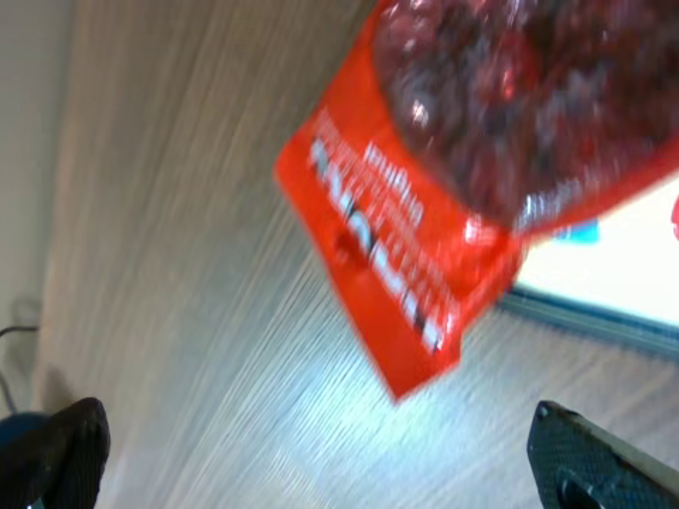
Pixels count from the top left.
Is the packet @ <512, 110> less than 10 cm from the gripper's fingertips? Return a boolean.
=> true
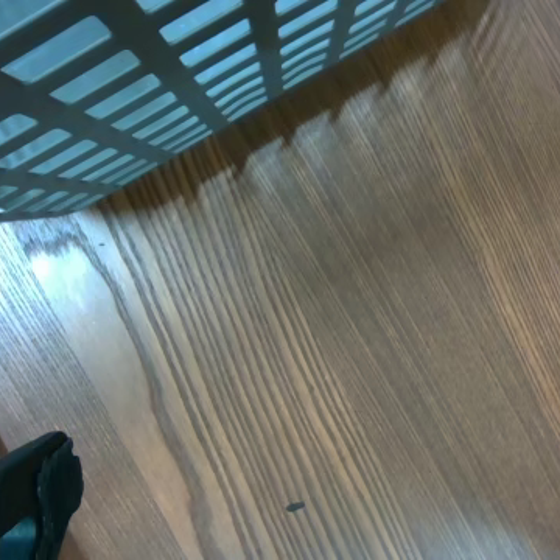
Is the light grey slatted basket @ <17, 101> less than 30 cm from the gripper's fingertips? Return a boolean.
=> true
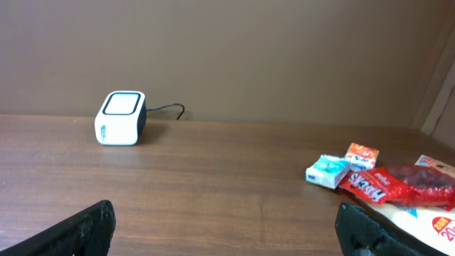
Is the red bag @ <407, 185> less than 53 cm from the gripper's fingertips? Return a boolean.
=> true
